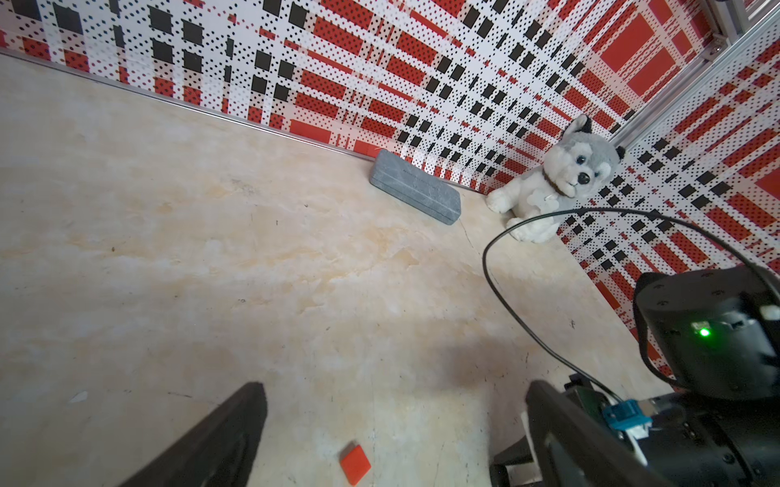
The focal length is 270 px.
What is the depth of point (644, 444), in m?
0.19
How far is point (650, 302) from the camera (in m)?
0.21
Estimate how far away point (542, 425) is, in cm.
8.6
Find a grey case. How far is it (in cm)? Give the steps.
Position in the image: (418, 188)
Endpoints: (374, 164), (460, 210)
Span in pixels = √((460 - 374)² + (210 - 164)²) = 98 px
True span ≈ 16.0 cm
Distance = focal length × true span / span in pixels = 270 × 16.0 / 98 = 44.1 cm
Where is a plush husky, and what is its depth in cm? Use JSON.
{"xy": [575, 169], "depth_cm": 47.7}
